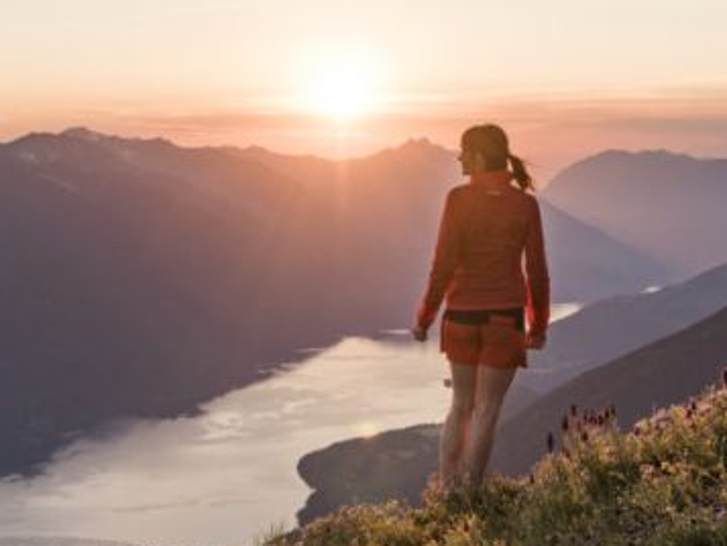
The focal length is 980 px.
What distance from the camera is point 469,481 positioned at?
30.4 ft

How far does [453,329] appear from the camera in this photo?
30.0 feet

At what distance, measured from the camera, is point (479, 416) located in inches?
355

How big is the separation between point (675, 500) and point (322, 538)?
3413mm

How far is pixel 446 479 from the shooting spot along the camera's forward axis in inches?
368

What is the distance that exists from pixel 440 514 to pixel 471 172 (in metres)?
3.19

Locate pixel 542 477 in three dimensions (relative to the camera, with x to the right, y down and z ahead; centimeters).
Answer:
(160, 183, 877)

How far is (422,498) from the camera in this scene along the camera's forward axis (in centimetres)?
1001

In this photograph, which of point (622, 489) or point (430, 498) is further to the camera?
point (430, 498)

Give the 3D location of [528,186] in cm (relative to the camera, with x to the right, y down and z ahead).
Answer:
(160, -84, 948)

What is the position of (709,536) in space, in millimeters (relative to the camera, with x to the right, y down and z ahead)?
(2135, 1628, 6065)

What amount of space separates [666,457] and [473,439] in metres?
1.80

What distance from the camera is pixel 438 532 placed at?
857 cm

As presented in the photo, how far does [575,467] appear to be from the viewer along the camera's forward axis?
8.45 meters

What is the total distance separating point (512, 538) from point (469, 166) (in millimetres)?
3607

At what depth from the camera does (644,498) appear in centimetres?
718

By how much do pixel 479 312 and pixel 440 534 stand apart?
2018mm

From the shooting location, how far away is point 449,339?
9.20m

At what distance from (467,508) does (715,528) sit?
3.05 metres
